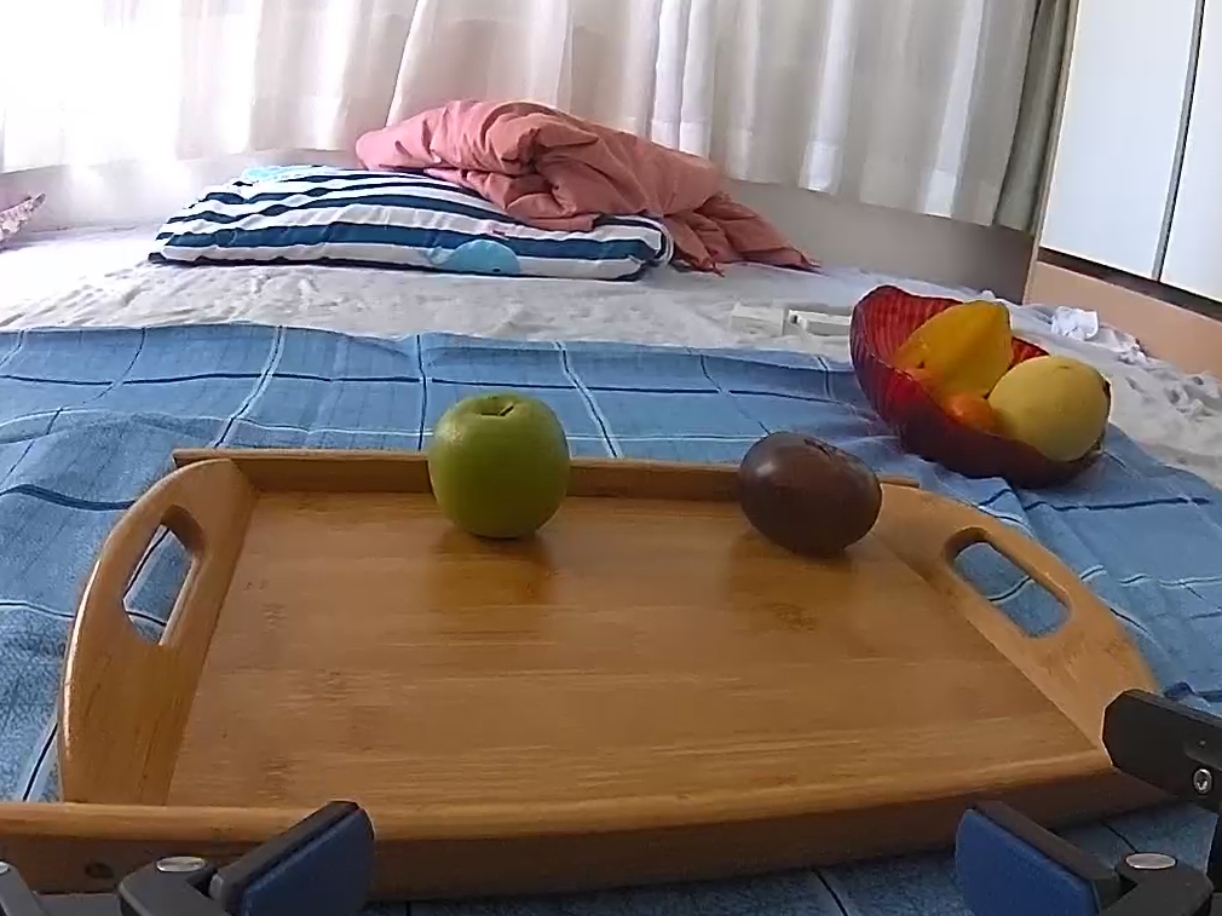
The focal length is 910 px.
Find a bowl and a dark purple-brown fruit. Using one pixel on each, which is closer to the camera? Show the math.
Bowl: at (887, 314), depth ≈ 68.6 cm
Dark purple-brown fruit: at (806, 494), depth ≈ 39.3 cm
Comparison: 39.3 < 68.6
Closer to the camera: dark purple-brown fruit
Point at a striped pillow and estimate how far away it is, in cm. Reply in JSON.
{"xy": [295, 211], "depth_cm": 106.2}
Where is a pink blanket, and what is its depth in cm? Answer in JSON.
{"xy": [551, 167], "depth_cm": 111.4}
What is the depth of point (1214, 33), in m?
1.140
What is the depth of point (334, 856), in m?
0.122
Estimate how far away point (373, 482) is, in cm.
39.9
